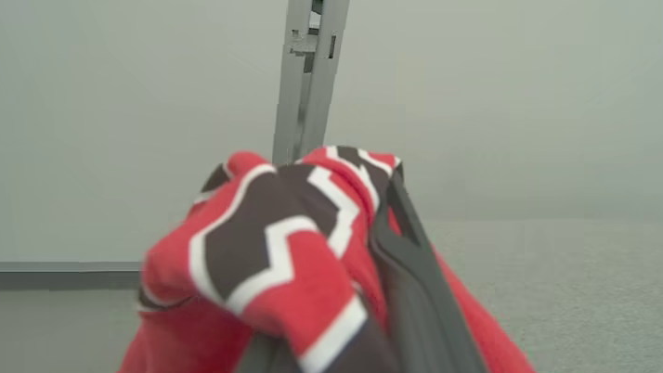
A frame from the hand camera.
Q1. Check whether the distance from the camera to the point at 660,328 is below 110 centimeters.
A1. yes

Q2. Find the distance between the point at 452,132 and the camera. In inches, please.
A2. Around 30.4 inches.

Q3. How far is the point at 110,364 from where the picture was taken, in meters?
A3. It's about 0.699 meters away.

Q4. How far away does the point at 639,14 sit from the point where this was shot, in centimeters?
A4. Roughly 71.1 centimeters.

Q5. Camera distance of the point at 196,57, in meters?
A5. Close to 0.627 meters.

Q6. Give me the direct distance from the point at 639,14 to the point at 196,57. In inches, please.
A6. The distance is about 28.1 inches.

